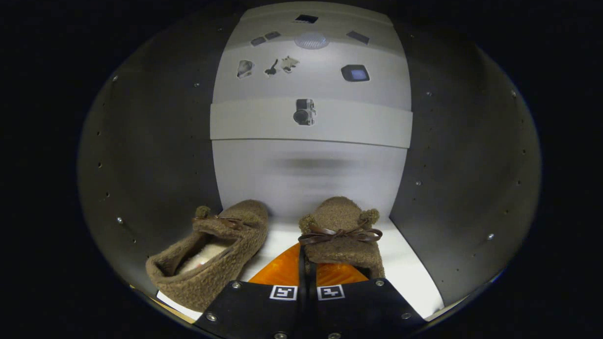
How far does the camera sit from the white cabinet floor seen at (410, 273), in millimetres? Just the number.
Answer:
131
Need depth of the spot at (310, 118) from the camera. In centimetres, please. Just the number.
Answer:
22.5
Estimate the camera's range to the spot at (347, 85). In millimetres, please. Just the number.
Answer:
208
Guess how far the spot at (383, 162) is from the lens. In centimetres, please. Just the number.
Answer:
23.7
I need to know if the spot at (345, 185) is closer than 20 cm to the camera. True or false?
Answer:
False
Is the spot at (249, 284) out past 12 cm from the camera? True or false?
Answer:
False
